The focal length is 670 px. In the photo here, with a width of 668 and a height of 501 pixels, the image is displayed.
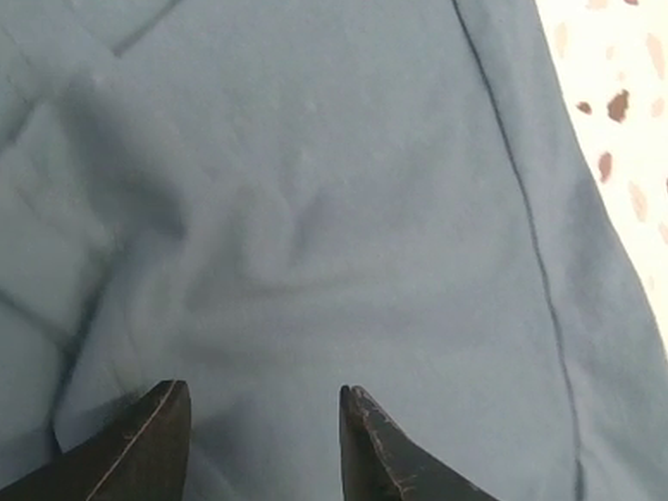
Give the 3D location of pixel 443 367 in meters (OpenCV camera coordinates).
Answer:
(0.035, 0.038, 0.219)

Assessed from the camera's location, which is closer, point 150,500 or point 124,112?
point 150,500

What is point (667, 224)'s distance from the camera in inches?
11.91

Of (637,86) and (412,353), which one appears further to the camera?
(637,86)

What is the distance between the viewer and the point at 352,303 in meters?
0.200

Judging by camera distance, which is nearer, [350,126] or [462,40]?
[350,126]

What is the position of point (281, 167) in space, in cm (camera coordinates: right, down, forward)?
(-1.5, -2.3, 19.2)

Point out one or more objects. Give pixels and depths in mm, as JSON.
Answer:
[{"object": "folded-in sleeve", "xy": [23, 219], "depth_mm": 145}]

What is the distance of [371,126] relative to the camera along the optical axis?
212 millimetres

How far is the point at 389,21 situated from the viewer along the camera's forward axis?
0.221 metres

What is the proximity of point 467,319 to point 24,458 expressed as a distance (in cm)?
14.3

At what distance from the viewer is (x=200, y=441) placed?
0.168 metres

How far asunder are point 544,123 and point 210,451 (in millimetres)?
175

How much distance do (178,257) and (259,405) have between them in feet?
0.155

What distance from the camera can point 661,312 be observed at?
0.964 feet

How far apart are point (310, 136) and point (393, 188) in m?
0.033

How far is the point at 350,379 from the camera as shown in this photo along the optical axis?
0.197 meters

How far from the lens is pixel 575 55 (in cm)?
27.6
